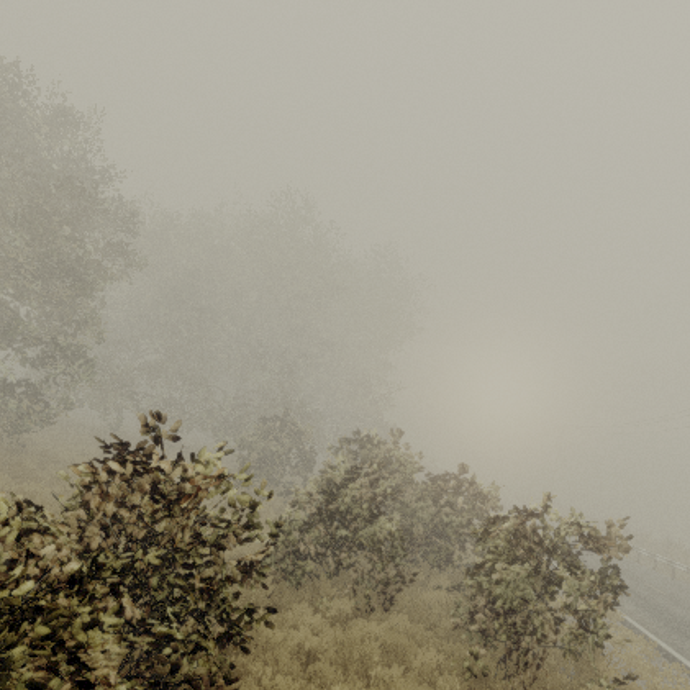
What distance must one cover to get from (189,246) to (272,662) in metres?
28.4

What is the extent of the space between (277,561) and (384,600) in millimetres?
2123

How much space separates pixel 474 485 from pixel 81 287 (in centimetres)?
1279

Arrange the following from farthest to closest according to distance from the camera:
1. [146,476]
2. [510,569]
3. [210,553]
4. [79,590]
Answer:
1. [510,569]
2. [210,553]
3. [146,476]
4. [79,590]

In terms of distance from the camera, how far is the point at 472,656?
7.34 m

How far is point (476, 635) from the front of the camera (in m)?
8.76

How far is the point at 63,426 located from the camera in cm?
3007

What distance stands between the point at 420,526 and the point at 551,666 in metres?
4.44

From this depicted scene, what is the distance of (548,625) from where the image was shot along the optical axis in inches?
269

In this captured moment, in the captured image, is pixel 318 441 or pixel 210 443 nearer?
pixel 318 441

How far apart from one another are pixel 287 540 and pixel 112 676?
264 inches

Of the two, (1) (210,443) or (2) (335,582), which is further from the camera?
(1) (210,443)

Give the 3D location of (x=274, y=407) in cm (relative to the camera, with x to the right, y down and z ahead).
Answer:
(-396, 375, 3067)

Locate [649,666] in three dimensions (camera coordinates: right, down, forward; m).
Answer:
(6.15, 6.49, 9.66)

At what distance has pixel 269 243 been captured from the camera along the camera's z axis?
3332 centimetres

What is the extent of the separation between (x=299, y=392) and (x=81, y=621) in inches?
1175

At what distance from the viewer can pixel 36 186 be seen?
16813 mm

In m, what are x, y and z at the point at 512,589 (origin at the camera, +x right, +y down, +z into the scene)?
(2.46, 3.59, 7.25)

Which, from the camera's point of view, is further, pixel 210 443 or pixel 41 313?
pixel 210 443

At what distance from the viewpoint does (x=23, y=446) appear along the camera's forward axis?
1830 centimetres

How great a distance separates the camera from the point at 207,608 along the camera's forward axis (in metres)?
4.60

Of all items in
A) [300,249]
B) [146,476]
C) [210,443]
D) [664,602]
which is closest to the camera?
[146,476]
